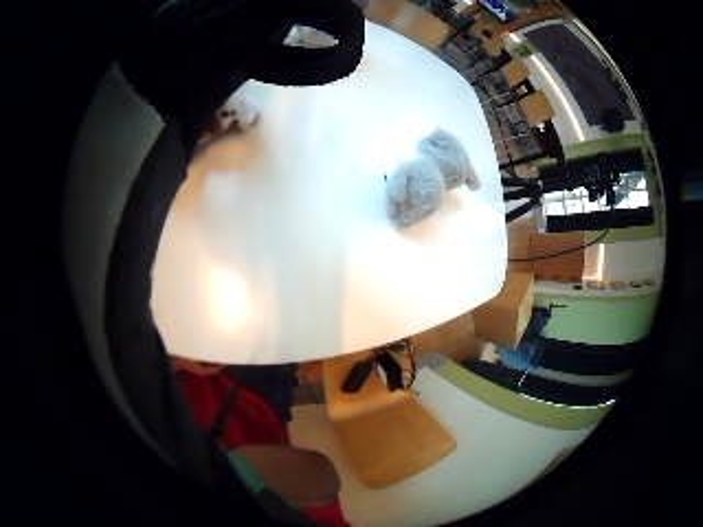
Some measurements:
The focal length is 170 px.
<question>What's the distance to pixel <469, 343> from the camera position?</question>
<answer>about 134.4 cm</answer>
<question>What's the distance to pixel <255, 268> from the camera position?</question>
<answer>about 16.3 cm</answer>
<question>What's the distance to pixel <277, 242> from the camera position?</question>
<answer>about 17.0 cm</answer>
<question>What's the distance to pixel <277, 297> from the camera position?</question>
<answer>about 17.2 cm</answer>
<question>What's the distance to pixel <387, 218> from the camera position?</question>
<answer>about 21.3 cm</answer>
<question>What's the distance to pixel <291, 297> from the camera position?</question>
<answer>about 17.6 cm</answer>
